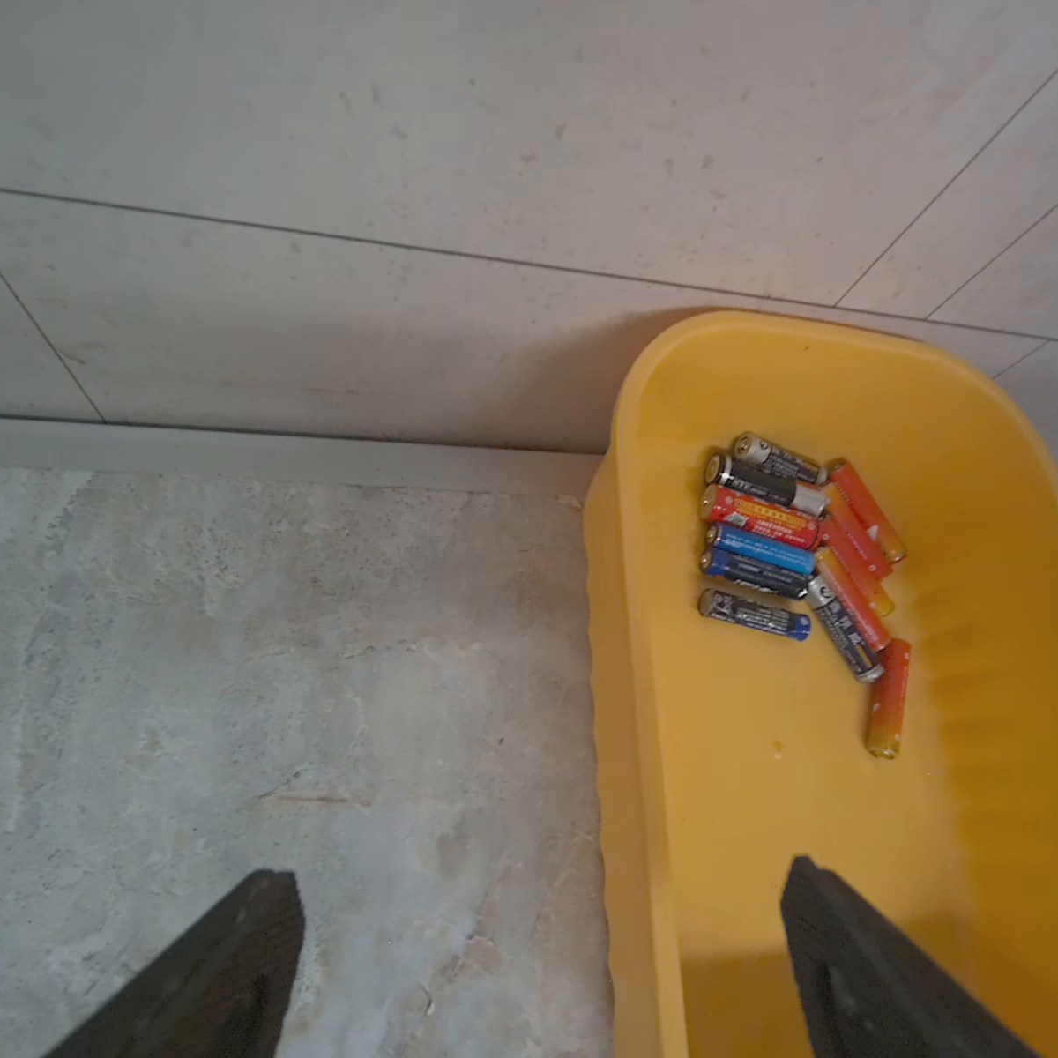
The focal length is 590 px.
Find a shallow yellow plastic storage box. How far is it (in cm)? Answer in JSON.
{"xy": [1002, 839], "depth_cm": 21.7}
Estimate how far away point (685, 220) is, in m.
0.167
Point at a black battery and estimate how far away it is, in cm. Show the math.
Location: (861, 659)
Opposite edges: (810, 581), (875, 679)
Apparent span = √((875 - 810)² + (679 - 581)²) = 118 px
Actual span ≈ 4.2 cm
Depth = focal length · actual span / apparent span = 590 · 4.2 / 118 = 21.0 cm
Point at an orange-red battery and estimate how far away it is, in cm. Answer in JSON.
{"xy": [732, 509], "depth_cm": 22.3}
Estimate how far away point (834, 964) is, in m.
0.078
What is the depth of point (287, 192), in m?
0.146
